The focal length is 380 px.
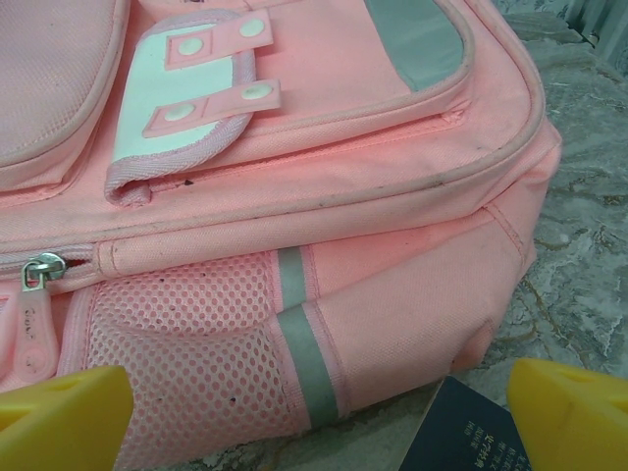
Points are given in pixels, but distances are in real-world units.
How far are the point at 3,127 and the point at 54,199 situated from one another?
0.040m

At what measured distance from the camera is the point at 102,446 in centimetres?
8.3

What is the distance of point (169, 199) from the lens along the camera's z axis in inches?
5.73

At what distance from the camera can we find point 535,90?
0.530ft

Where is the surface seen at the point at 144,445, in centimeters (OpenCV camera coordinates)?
(-5.5, 6.7, 12.1)

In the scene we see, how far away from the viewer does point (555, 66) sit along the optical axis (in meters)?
0.304

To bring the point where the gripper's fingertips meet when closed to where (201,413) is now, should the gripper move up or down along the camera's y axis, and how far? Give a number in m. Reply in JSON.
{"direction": "down", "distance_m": 0.022}

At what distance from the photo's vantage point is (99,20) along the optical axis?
0.208m

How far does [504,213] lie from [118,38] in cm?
20.7

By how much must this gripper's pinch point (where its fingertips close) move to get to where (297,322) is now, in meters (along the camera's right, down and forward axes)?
(-0.007, -0.006, 0.039)

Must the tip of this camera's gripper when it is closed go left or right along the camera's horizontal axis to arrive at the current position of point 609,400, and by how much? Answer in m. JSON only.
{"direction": "right", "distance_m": 0.053}

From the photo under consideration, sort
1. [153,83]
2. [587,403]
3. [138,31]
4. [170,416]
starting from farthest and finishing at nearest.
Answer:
[138,31]
[153,83]
[170,416]
[587,403]

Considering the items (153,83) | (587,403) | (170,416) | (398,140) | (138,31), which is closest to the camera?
(587,403)

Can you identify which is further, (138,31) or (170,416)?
(138,31)

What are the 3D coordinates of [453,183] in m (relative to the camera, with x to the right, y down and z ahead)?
(0.051, -0.019, 0.142)

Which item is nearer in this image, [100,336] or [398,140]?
[100,336]

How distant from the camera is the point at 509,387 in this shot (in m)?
0.095

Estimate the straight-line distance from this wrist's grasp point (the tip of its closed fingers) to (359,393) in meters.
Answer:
0.044

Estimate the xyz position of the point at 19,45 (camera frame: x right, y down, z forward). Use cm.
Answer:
(-15.4, -9.9, 19.8)

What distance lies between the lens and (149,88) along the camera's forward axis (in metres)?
0.177

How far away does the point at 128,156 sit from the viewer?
0.489 feet

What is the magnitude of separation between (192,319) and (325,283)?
0.050 meters

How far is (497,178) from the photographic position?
148 millimetres

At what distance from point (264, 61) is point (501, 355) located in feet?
0.560

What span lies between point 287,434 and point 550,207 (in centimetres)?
17.9

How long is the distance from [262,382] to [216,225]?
5.7cm

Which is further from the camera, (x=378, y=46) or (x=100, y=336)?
(x=378, y=46)
